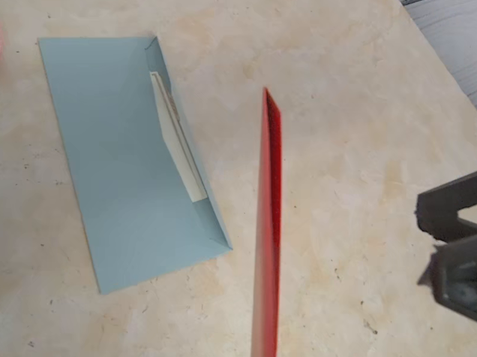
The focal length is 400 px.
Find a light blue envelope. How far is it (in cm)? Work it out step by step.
Location: (151, 217)
Edges: (108, 38), (166, 272)
Span in pixels = sqrt((166 - 108)^2 + (272 - 38)^2) = 241 px
Physical span ≈ 21.4 cm
Depth = focal length * physical span / span in pixels = 400 * 21.4 / 241 = 35.5 cm
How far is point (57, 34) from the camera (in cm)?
36.4
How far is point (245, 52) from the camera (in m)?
0.459
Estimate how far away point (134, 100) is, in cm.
36.9
